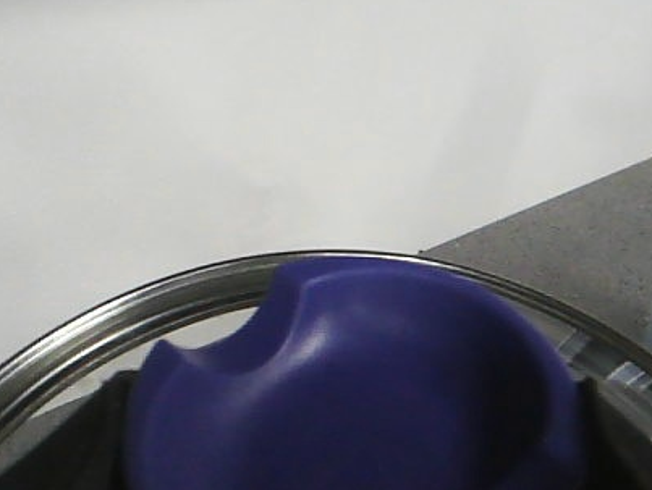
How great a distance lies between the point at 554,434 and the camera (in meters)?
0.102

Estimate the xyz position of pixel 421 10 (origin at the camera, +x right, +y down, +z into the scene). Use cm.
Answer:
(5.9, -14.4, 48.2)

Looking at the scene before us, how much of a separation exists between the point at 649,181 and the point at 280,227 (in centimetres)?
35.9

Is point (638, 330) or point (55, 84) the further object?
point (638, 330)

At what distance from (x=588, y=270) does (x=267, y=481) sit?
1.676 ft

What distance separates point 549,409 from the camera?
10.6 centimetres

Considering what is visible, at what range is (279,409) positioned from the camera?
116 mm

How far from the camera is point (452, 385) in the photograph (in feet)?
0.390

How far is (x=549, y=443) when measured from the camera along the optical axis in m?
0.101

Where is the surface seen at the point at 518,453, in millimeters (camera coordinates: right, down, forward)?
(26, 28, 108)

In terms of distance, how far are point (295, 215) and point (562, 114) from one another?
9.69 inches

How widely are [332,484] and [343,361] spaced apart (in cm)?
1.9

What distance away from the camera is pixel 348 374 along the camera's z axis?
120 mm

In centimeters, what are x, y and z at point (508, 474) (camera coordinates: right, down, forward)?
(2.3, 2.8, 9.9)

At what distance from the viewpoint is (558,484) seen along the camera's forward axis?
9.7 cm

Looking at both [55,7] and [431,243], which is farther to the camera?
[431,243]

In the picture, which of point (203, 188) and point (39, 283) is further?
point (203, 188)

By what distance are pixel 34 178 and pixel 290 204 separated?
0.521ft

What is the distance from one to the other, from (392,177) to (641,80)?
26.2 centimetres

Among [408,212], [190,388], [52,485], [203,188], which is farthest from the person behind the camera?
[408,212]

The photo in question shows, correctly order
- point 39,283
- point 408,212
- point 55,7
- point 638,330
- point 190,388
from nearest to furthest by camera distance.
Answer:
point 190,388 → point 55,7 → point 39,283 → point 638,330 → point 408,212

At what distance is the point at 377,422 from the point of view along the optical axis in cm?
11.6

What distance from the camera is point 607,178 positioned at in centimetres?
68.6
